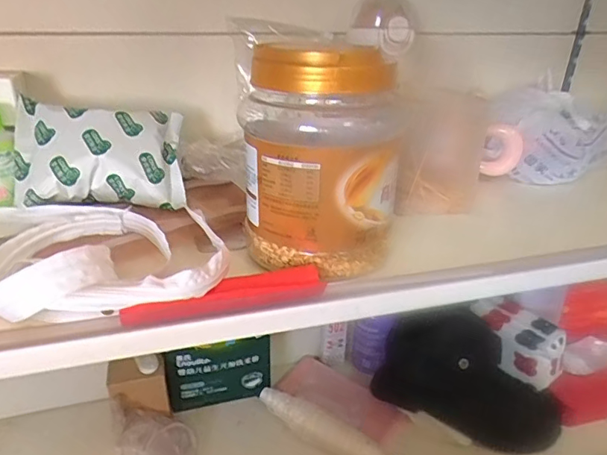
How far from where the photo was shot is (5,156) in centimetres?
44.6

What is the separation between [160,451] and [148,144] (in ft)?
1.205

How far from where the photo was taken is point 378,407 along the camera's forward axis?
0.679 meters

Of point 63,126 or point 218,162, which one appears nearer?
point 63,126

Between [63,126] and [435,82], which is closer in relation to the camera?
[63,126]

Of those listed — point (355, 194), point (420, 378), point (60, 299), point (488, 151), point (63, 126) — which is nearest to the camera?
point (60, 299)

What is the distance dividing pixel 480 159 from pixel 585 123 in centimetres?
12.0

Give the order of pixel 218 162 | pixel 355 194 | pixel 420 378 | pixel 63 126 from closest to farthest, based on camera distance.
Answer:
pixel 355 194 → pixel 63 126 → pixel 218 162 → pixel 420 378

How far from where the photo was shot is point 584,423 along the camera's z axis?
0.662 meters

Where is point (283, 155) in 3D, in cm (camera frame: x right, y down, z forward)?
(-1.4, -5.2, 34.3)

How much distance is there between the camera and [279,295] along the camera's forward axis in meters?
0.339

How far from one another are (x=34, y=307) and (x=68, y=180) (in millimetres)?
155

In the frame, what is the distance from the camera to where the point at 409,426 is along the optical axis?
2.075 ft

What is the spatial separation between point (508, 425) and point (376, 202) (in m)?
0.484

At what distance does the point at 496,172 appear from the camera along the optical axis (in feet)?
1.953

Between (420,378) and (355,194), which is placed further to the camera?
(420,378)

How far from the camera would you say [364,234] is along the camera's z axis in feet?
1.221

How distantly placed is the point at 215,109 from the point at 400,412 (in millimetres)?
472

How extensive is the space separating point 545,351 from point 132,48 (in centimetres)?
62.8

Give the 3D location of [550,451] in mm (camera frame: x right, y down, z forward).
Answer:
(320, 290, 619)

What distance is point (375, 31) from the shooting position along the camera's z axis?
0.520m

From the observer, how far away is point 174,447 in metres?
0.583

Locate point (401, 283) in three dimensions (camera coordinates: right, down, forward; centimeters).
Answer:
(7.6, 4.4, 37.1)
